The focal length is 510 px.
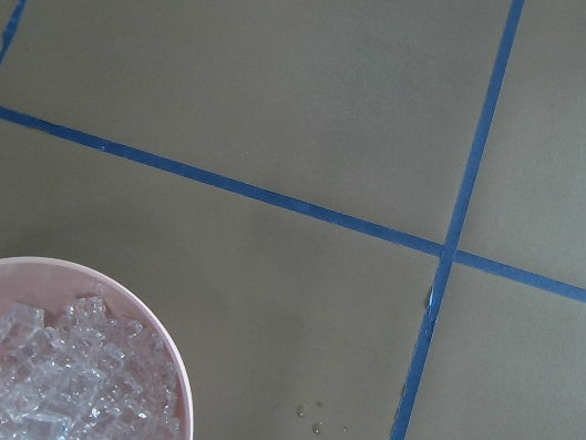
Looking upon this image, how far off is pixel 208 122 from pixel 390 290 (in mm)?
201

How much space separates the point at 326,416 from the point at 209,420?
0.285ft

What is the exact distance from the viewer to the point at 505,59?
431 millimetres

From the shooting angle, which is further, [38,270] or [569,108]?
[569,108]

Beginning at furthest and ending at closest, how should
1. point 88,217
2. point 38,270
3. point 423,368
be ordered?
point 88,217, point 423,368, point 38,270

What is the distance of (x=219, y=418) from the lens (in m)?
0.382

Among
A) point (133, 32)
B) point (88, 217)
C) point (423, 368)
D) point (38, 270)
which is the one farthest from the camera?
point (133, 32)

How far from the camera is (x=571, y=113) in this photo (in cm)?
42.0

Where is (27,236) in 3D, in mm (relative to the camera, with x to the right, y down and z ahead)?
(-209, 13, 411)

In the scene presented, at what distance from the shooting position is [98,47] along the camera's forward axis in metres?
0.440

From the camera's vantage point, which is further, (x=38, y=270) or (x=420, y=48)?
(x=420, y=48)

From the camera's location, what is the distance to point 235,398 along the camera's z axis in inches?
15.12

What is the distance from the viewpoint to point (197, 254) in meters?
0.405

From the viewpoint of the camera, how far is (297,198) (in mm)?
412

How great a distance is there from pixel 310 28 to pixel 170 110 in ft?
0.452

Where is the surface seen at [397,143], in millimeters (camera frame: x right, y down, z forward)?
(85, -63, 418)

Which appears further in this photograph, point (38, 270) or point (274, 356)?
point (274, 356)

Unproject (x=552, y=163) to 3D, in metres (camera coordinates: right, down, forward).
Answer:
(0.212, -0.046, 0.413)

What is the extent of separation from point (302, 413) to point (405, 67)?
29.2 centimetres

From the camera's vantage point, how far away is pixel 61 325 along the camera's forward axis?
1.198 ft

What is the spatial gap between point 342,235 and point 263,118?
0.385 ft

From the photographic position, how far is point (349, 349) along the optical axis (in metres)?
0.389

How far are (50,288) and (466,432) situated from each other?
31.6 centimetres
